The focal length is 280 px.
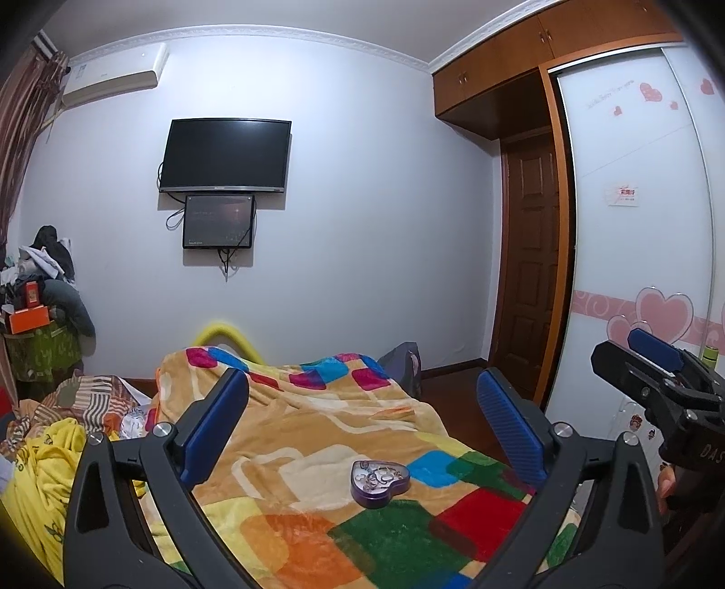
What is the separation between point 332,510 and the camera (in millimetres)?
327

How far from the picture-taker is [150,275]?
4.053 ft

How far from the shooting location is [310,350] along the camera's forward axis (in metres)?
1.69

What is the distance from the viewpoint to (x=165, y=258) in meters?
1.26

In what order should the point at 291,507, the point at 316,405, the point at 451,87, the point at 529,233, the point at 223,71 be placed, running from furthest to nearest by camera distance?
the point at 529,233 > the point at 451,87 > the point at 223,71 > the point at 316,405 > the point at 291,507

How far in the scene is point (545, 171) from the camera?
5.294 feet

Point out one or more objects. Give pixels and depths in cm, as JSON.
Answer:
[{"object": "TV", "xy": [227, 156], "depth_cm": 125.2}, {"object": "colourful checked blanket", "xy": [318, 416], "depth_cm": 57.3}, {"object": "purple heart-shaped jewelry box", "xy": [380, 482], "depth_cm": 38.4}, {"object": "wooden door", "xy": [530, 272], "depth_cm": 185.1}]

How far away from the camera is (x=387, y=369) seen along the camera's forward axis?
1.68 metres

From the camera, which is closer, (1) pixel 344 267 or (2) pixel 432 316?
(1) pixel 344 267

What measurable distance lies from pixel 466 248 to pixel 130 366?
8.286 feet

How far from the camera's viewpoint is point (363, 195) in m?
1.68

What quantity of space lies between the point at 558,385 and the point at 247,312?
1699 mm

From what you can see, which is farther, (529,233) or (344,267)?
(529,233)

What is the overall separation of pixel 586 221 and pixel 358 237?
1.29m

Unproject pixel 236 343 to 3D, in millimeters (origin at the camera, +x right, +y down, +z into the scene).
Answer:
(-719, 294, 1464)

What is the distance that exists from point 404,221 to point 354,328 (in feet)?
2.57

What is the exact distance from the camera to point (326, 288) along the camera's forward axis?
1671mm

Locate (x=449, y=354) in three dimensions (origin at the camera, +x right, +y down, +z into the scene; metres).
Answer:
(0.714, 0.515, 2.172)
